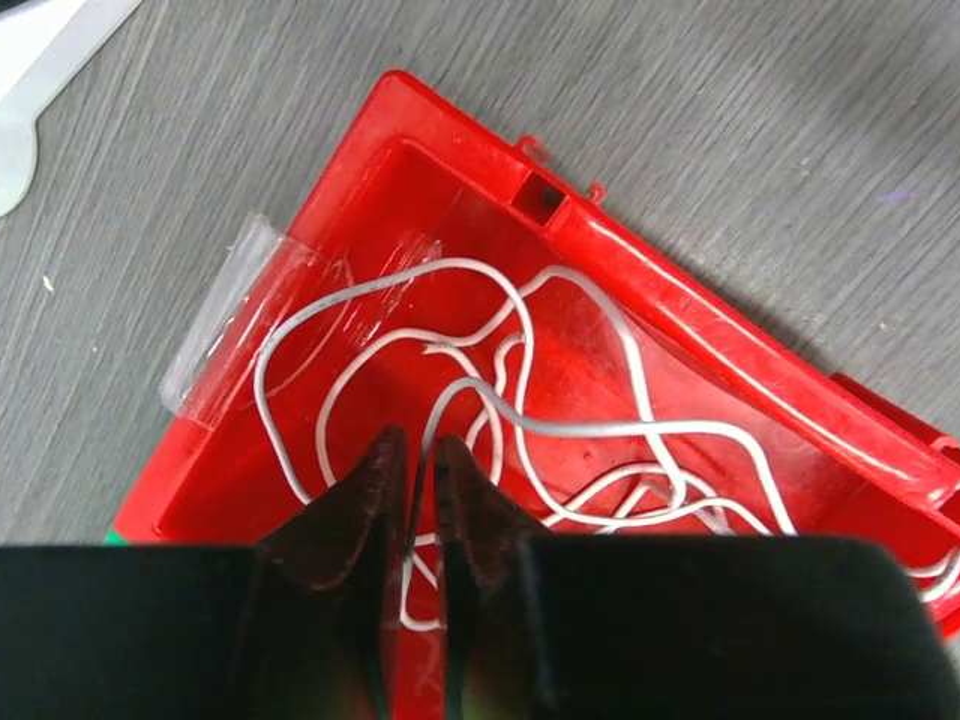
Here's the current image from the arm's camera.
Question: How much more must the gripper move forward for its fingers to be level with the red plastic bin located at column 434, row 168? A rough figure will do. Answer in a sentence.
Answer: The approach depth from the fingertips to the red plastic bin located at column 434, row 168 is about 1 in.

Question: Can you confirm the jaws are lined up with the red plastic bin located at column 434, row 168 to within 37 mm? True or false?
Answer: false

